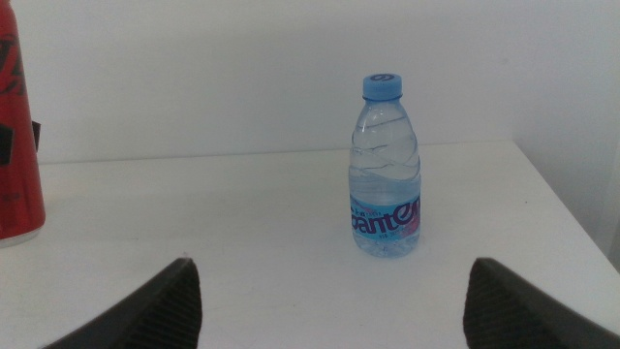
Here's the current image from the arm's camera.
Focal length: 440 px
Input: Please say whether the red can at (22, 211) lies to the right of the robot's hand. True or false?
Output: False.
Input: Need depth of the red can at (22, 211) from the camera.
Output: 10.8 in.
